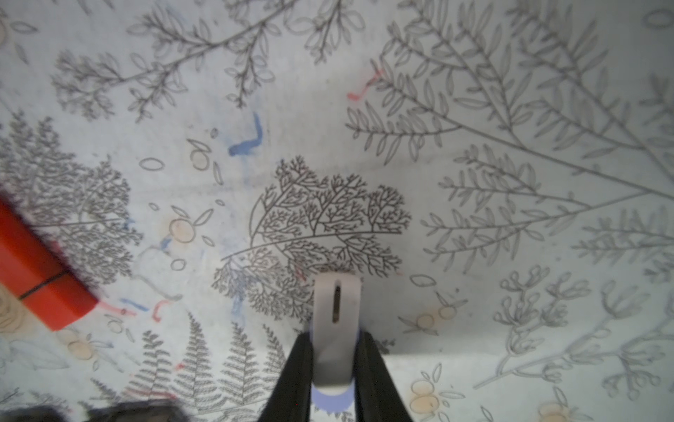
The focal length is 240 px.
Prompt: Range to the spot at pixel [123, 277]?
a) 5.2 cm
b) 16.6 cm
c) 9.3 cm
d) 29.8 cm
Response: c)

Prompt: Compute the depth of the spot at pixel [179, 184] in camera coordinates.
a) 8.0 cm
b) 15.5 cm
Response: a)

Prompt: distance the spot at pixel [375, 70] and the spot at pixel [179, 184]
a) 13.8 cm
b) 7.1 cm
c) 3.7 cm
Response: b)

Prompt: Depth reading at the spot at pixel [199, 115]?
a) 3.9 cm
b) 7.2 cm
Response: b)

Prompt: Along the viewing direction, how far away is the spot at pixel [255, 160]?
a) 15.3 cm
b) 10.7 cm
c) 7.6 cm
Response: c)

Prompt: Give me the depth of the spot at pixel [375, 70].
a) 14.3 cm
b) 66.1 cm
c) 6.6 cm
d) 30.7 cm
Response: c)

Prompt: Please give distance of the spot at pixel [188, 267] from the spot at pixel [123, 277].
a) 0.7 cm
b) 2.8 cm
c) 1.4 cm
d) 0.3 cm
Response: b)

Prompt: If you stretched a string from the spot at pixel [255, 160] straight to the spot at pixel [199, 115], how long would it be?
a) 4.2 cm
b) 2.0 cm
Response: b)

